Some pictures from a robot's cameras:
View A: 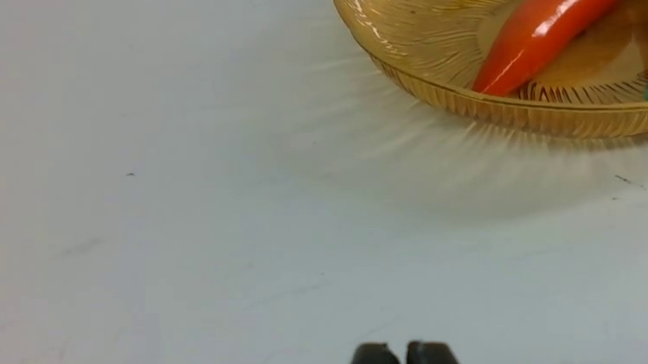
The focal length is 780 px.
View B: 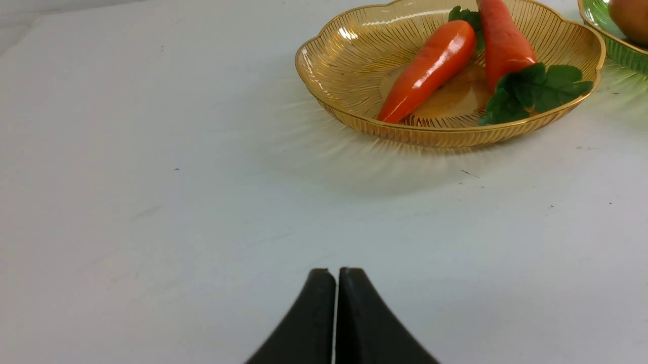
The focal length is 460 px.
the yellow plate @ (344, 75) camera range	426 mm.
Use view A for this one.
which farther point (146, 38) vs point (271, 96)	Point (146, 38).
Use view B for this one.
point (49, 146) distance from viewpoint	408 mm.
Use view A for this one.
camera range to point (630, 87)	364 mm.
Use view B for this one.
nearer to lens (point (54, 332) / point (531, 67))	Point (54, 332).
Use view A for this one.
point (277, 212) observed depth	338 mm.
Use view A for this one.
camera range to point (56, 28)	502 mm.
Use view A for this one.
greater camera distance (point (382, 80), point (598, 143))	Point (382, 80).
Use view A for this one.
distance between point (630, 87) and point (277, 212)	177 mm.
